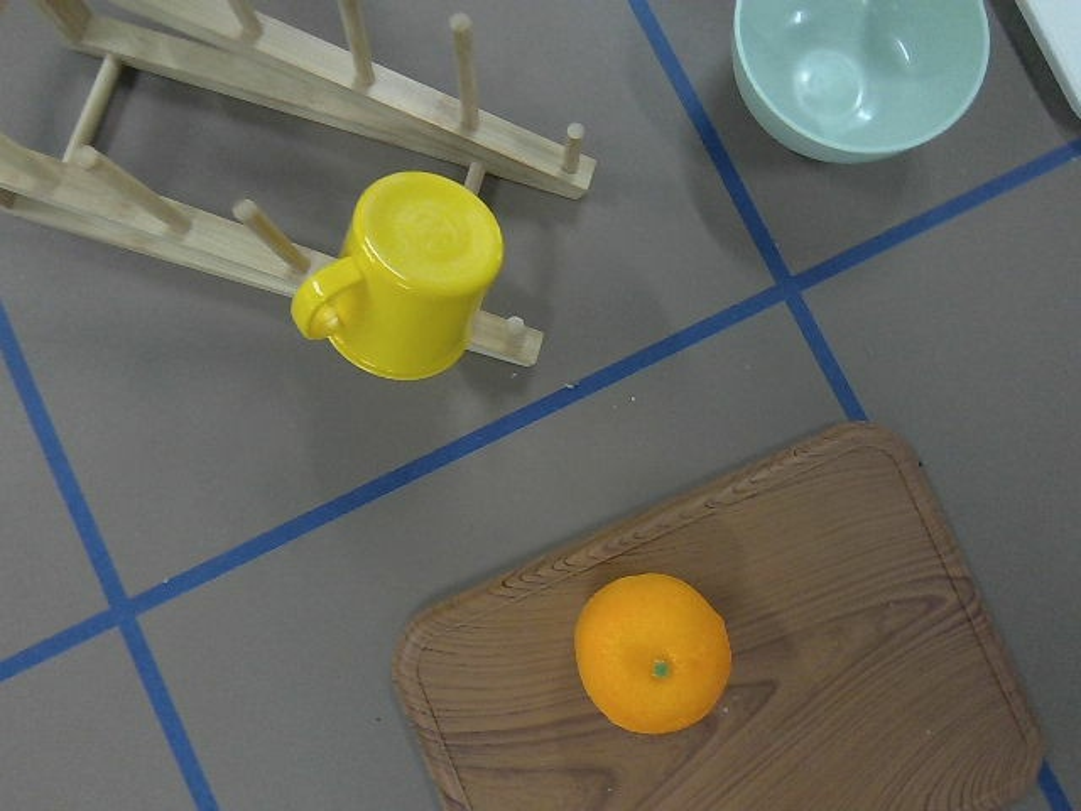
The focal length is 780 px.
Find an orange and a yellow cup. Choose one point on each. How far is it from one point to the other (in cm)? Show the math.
Orange: at (651, 641), depth: about 34.3 cm
Yellow cup: at (396, 304), depth: about 31.0 cm
Difference across the image: about 17.8 cm
Depth difference = 34.3 - 31.0 = 3.3 cm
Distance = sqrt(difference across the image^2 + depth difference^2) = sqrt(17.8^2 + 3.3^2) = 18.1 cm
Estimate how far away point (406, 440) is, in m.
0.410
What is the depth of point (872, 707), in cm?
39.9
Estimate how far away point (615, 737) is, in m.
0.389
